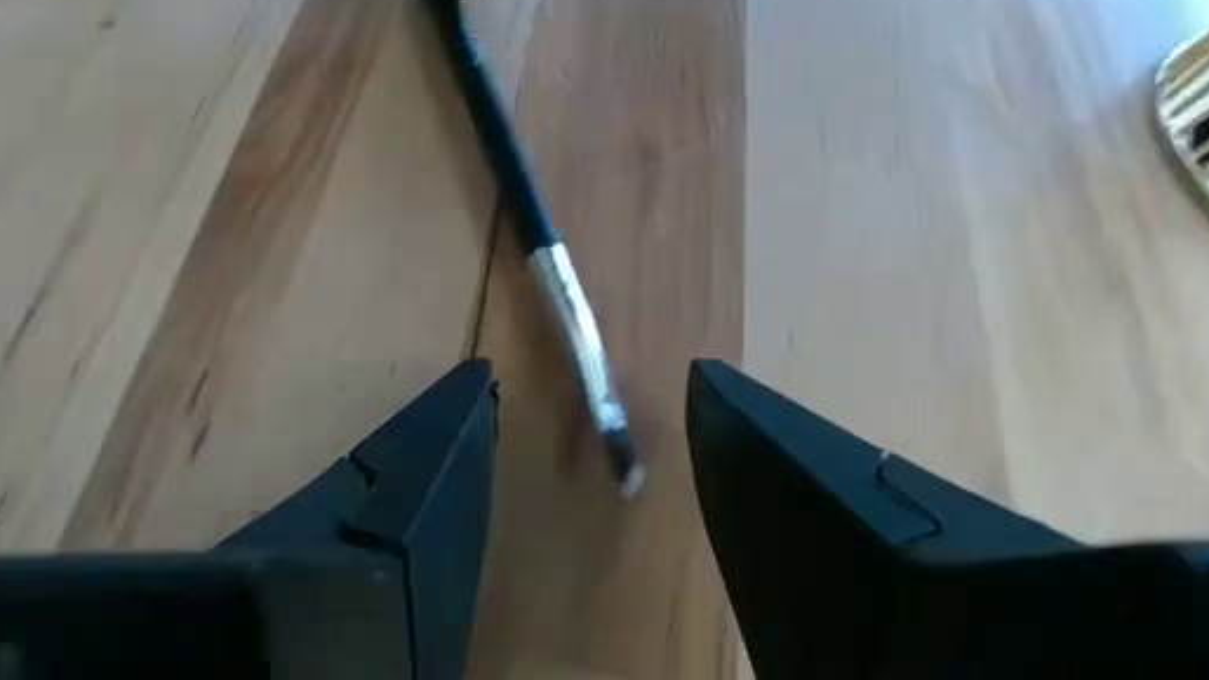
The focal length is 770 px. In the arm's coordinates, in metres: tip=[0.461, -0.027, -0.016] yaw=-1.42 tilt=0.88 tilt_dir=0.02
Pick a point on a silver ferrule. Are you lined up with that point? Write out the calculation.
Silver ferrule: pixel (549, 260)
Where the gripper would land if lowered vertically: (602, 391)
Offset right in the image ≈ -0.008 m
Offset up in the image ≈ 0.019 m
Image right, in the arm's axes = (cos(yaw), sin(yaw)) = (cos(-1.42), sin(-1.42)) = (0.150, -0.989)
Image up, in the arm's axes = (-sin(yaw), cos(yaw)) = (0.989, 0.150)
Move = offset right · image right + offset up · image up = -0.008 · (0.150, -0.989) + 0.019 · (0.989, 0.150) = (0.018, 0.011) m
New position = tip + move = (0.461, -0.027) + (0.018, 0.011) = (0.479, -0.016) m
Distance to move = √(0.018² + 0.011²) = 0.021 m
Lined up (within 0.02 m)? 0.021 ≥ 0.02, so no
